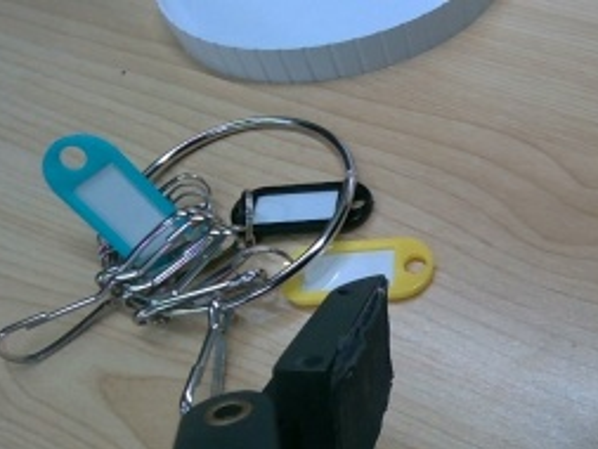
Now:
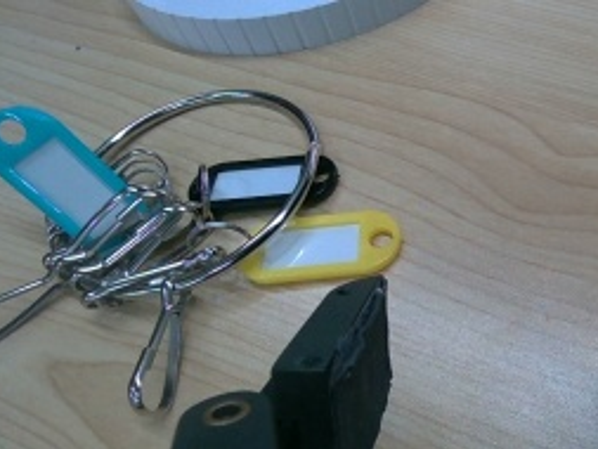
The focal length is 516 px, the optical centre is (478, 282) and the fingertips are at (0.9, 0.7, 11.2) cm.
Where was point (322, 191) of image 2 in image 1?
[358, 217]
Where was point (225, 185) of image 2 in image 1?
[266, 209]
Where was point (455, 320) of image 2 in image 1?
[485, 345]
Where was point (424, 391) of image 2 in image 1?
[456, 412]
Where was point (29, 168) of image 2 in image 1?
[87, 192]
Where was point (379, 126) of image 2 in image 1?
[412, 155]
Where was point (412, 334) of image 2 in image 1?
[446, 358]
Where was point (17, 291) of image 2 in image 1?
[71, 307]
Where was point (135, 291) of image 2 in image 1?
[182, 310]
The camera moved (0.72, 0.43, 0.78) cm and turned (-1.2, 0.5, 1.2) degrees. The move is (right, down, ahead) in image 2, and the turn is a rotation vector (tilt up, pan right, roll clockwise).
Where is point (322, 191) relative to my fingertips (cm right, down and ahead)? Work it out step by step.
Match in image 1: (358, 217)
Lens distortion: small
Without the rotation = (358, 217) rotated by (1.2, -0.5, -1.2) degrees = (351, 208)
Disparity in x = 351 − 322 = 29 px
Pixels from centre = 351 − 478 = -127 px
Depth = (focal length × move right − pixels from centre × move ahead) ÷ disparity = (516 × 0.72 − (-127) × 0.78) ÷ 29 = (371.52 − (-99.06)) ÷ 29 = 470.58 ÷ 29 = 16.2 cm
Right of the camera = (x − centre x) × depth ÷ focal length = (322 − 478) × 16.2 ÷ 516 = -4.9 cm
Down from the camera = (y − centre y) × depth ÷ focal length = (191 − 282) × 16.2 ÷ 516 = -2.9 cm
From the fingertips = (right, down, depth) − fingertips = (-4.9, -2.9, 16.2) − (0.9, 0.7, 11.2) = (-5.8, -3.6, 5.0) cm
Between the fingers? no
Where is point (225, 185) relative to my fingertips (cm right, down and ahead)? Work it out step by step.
Match in image 1: (266, 209)
Lens distortion: small
Without the rotation = (266, 209) rotated by (1.2, -0.5, -1.2) degrees = (258, 202)
Disparity in x = 258 − 225 = 33 px
Pixels from centre = 258 − 478 = -220 px
Depth = (focal length × move right − pixels from centre × move ahead) ÷ disparity = (516 × 0.72 − (-220) × 0.78) ÷ 33 = (371.52 − (-171.6)) ÷ 33 = 543.12 ÷ 33 = 16.5 cm
Right of the camera = (x − centre x) × depth ÷ focal length = (225 − 478) × 16.5 ÷ 516 = -8.1 cm
Down from the camera = (y − centre y) × depth ÷ focal length = (185 − 282) × 16.5 ÷ 516 = -3.1 cm
From the fingertips = (right, down, depth) − fingertips = (-8.1, -3.1, 16.5) − (0.9, 0.7, 11.2) = (-9.0, -3.8, 5.3) cm
Between the fingers? no
